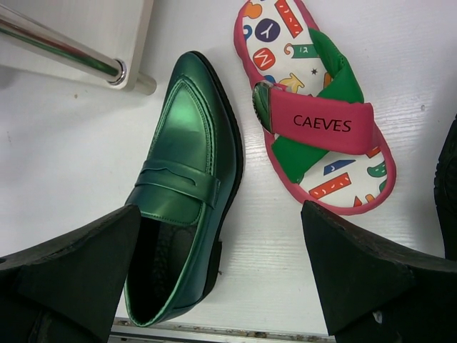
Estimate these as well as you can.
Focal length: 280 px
(1) Zoomed in at the bottom of this image and scrolling up, which of the flip-flop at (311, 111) or the glossy dark green loafer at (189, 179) comes into view first?
Solution: the glossy dark green loafer
(2) Looking from the camera, should the label 'the flip-flop is on the left of the glossy dark green loafer' be rejected?
Solution: yes
(3) With pixel x growing to the right, is the gripper's x-coordinate larger or smaller than the flip-flop's in the camera image?
Solution: smaller
(4) Would a line sliding down from the top of the photo reach the flip-flop before the glossy dark green loafer?
Solution: yes
